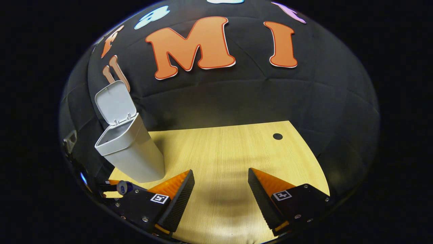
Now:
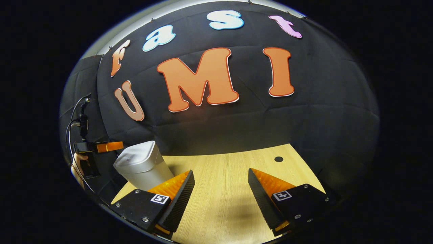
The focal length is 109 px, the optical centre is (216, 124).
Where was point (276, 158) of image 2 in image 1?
[274, 135]
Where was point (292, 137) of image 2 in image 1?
[292, 114]
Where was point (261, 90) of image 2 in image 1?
[261, 58]
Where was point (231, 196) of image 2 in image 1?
[224, 176]
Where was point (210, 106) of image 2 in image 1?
[201, 71]
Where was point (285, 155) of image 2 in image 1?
[284, 133]
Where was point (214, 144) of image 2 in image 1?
[206, 116]
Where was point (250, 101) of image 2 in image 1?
[248, 67]
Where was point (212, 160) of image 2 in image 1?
[204, 134]
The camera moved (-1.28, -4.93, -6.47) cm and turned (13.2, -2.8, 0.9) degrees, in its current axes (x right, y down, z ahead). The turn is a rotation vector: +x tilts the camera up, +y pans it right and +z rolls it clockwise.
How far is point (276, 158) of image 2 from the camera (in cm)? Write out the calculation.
In image 1: (274, 135)
Lens distortion: too large to triangulate
Depth by eye ~ 53.1 cm
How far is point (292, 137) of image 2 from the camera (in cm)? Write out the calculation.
In image 1: (292, 114)
Lens distortion: too large to triangulate
Depth by eye ~ 59.0 cm
